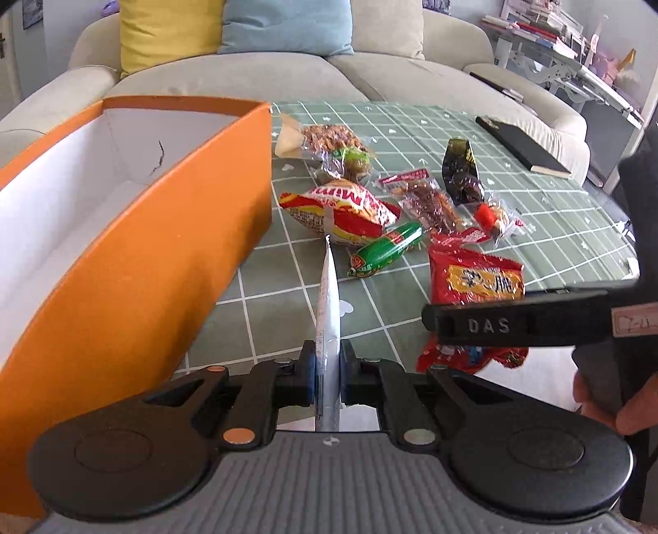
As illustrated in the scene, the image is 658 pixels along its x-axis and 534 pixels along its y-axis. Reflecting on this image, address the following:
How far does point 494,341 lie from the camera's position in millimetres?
131

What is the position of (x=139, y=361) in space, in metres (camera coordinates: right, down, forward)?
(-0.103, 0.046, 0.137)

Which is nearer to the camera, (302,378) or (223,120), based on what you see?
(302,378)

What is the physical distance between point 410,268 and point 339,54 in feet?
2.955

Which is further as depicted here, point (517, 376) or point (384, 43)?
point (384, 43)

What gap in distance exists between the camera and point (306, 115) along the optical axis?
0.452m

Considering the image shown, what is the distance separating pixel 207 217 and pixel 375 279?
141 millimetres

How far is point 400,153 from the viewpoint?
1.312 ft

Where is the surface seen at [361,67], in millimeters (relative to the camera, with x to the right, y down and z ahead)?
(84, -575, 710)

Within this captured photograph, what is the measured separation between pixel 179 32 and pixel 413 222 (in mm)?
1024

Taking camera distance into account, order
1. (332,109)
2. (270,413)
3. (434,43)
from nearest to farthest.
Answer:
(270,413), (332,109), (434,43)

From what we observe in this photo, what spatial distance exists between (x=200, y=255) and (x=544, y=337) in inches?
7.48

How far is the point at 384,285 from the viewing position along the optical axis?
0.805 ft

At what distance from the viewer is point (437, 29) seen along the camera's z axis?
99.0cm

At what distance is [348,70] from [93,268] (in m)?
0.851

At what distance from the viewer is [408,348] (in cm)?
21.1

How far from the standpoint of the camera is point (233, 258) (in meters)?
0.221

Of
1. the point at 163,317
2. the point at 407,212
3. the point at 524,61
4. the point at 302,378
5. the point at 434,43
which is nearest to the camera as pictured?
the point at 302,378

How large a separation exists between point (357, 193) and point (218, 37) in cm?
95.7

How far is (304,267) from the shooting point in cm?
24.8

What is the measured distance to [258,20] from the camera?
697 mm

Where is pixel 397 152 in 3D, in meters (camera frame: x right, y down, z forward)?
(0.094, -0.173, 0.401)

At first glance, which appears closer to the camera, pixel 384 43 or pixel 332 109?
pixel 332 109
